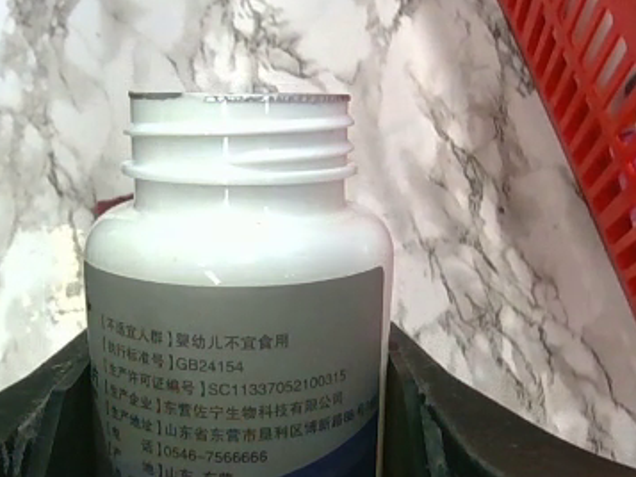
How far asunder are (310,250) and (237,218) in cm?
1.1

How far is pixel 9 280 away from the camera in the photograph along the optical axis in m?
0.375

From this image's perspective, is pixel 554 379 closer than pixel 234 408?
No

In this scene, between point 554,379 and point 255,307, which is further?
point 554,379

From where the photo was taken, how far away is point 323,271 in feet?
0.312

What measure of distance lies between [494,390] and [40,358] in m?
0.237

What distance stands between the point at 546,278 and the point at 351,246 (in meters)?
0.311

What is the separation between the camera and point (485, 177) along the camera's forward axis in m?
0.407

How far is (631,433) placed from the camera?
0.357 metres

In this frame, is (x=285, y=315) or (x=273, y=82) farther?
(x=273, y=82)

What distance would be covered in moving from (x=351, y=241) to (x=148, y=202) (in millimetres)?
29

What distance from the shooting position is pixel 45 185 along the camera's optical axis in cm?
39.6

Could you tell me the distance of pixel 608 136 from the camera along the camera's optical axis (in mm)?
344

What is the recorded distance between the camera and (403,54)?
1.432 feet

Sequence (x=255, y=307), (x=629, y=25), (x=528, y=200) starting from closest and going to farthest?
(x=255, y=307) → (x=629, y=25) → (x=528, y=200)

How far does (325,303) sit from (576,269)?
0.324 metres

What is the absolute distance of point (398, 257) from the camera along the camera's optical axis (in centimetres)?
38.8

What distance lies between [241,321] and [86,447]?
41mm

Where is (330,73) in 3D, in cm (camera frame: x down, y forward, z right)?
(-10.0, 42.9, 0.7)

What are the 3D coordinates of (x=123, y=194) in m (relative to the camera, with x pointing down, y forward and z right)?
(-0.025, 0.396, -0.112)

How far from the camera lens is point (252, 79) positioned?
1.400 feet

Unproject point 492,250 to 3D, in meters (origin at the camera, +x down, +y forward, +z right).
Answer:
(0.006, 0.391, 0.095)

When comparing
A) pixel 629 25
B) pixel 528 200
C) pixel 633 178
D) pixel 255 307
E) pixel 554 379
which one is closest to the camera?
pixel 255 307
